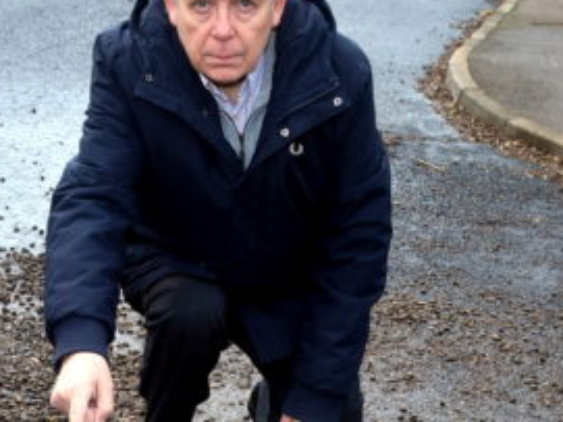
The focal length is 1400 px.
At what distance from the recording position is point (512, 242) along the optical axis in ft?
19.5

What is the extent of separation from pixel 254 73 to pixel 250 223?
332 millimetres

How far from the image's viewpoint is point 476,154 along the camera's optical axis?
747 centimetres

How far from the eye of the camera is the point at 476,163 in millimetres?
7283

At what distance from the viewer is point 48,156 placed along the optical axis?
671 cm

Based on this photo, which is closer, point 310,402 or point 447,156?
point 310,402

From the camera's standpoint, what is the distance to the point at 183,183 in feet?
10.1

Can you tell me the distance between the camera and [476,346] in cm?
470

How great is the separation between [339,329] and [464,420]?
43.0 inches

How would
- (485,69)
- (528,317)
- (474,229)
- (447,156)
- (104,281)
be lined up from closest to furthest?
1. (104,281)
2. (528,317)
3. (474,229)
4. (447,156)
5. (485,69)

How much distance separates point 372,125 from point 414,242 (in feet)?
8.99

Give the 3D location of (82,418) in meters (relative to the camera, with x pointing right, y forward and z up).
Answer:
(-0.37, 2.56, -0.38)

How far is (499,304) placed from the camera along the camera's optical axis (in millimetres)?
5131

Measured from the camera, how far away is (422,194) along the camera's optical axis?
21.8ft

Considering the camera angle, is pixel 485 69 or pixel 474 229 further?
pixel 485 69

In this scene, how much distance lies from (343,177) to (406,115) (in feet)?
17.5

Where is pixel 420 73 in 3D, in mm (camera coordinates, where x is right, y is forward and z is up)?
(973, 9802, 959)

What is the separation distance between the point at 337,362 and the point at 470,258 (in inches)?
104

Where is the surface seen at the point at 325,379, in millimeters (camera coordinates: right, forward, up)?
(97, 3104, -373)

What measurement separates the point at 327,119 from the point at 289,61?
5.9 inches

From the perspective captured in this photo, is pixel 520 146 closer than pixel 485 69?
Yes

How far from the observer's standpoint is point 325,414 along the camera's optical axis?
312 centimetres

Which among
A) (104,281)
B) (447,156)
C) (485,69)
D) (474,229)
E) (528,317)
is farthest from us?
(485,69)
